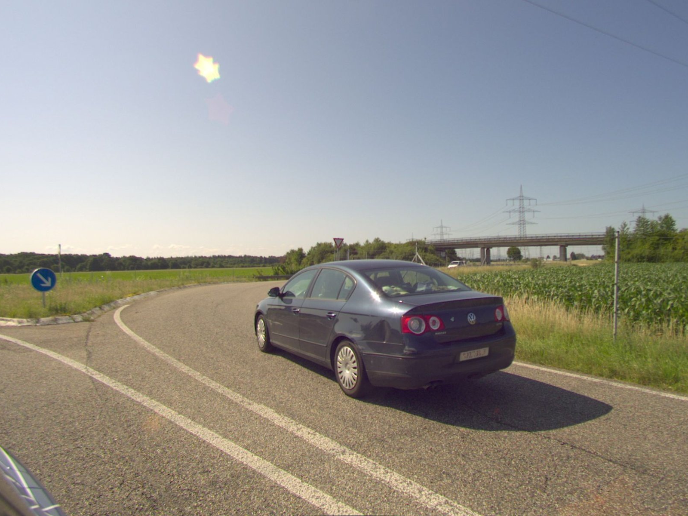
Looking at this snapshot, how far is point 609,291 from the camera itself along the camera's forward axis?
12.7 metres

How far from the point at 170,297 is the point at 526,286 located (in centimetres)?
1700

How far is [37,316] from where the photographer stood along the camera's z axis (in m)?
10.3

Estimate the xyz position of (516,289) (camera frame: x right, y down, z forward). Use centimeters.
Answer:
(172, 31, 424)

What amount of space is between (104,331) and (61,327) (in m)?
1.48

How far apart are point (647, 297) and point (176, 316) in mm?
12759

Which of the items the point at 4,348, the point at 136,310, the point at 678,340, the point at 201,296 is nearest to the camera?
the point at 678,340

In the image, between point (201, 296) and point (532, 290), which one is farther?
point (201, 296)

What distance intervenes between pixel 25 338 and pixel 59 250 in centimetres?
1917

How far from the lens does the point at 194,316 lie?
11720 mm

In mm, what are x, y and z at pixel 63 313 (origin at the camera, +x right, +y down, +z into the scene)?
(-6855, 1321, 10708)

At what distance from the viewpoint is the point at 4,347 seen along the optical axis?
764 centimetres

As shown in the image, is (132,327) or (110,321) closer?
(132,327)

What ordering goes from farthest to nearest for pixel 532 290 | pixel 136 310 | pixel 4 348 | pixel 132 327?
1. pixel 136 310
2. pixel 132 327
3. pixel 4 348
4. pixel 532 290

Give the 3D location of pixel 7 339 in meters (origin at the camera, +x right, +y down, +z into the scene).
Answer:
(-6.45, 1.51, 8.42)

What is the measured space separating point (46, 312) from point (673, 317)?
15223 millimetres

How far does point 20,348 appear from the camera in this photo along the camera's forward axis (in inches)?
296

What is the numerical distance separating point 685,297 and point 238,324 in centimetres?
1150

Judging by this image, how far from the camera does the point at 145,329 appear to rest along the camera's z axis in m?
9.56

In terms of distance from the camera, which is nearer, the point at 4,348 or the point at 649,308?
the point at 4,348

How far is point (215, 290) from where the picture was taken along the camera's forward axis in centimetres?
2372

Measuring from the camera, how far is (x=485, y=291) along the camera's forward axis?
4059mm

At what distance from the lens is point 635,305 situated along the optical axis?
35.9ft
